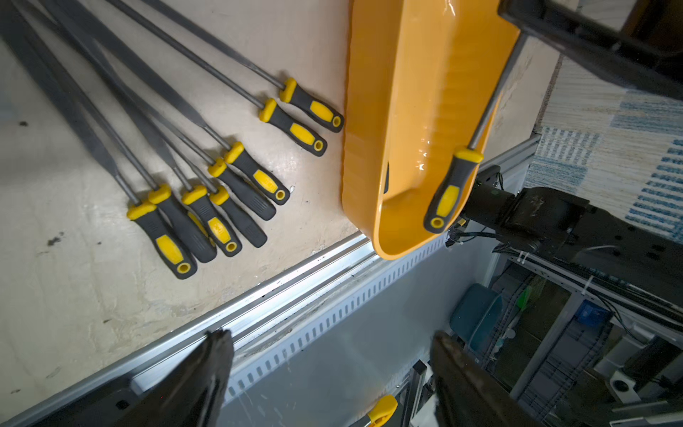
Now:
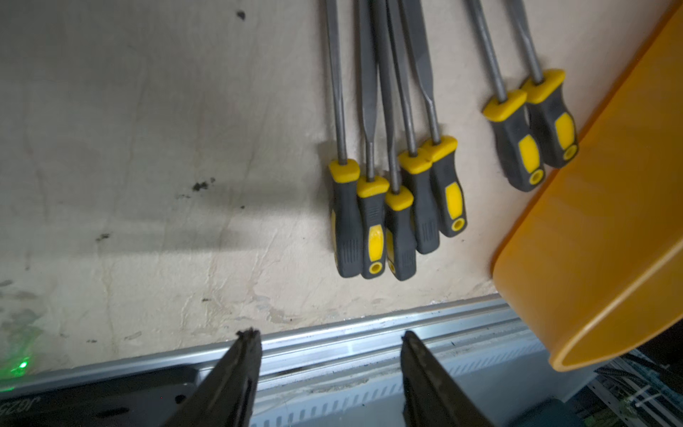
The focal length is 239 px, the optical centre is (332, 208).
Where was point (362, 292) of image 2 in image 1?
[246, 266]
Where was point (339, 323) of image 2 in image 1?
[240, 296]
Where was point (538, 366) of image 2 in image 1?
[442, 265]
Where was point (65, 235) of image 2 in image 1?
out of view
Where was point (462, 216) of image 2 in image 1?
[280, 188]
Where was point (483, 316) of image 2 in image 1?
[364, 247]
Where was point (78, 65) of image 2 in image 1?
out of view
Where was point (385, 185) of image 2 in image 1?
[203, 190]
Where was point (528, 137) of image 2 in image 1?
[294, 124]
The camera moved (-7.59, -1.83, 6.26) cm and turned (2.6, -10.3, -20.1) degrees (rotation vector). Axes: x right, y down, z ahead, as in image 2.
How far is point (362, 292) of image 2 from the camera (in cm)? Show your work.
Same point in image 1: (246, 266)
Lens distortion: small
Corrected for the turn = (246, 266) rotated by (-2.6, 10.3, 20.1) degrees = (275, 249)
Disparity in x = 275 − 362 = -87 px
Pixels from centre = 275 − 332 = -57 px
Depth = (focal length × move right − pixels from centre × move ahead) ÷ disparity = (239 × (-7.59) − (-57) × 6.26) ÷ (-87) = (-1814.01 − (-356.82)) ÷ (-87) = -1457.19 ÷ (-87) = 16.7 cm
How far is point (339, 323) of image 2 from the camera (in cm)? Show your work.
Same point in image 1: (240, 296)
Lens distortion: small, but non-square pixels can throw off triangulation
Depth ≈ 17.8 cm
